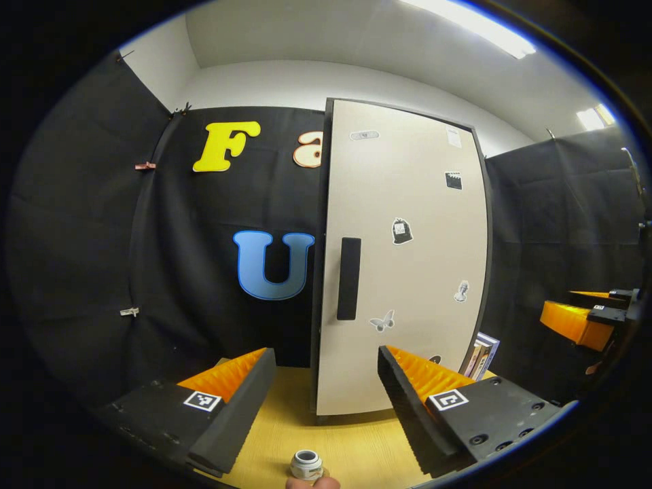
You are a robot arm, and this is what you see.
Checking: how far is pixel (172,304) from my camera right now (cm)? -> approx. 66 cm
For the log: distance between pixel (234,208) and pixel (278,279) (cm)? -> approx. 33 cm
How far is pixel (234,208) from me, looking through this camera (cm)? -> approx. 72 cm
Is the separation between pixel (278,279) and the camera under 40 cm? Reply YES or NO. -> NO
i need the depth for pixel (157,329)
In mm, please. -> approx. 637 mm
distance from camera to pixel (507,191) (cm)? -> approx. 66 cm
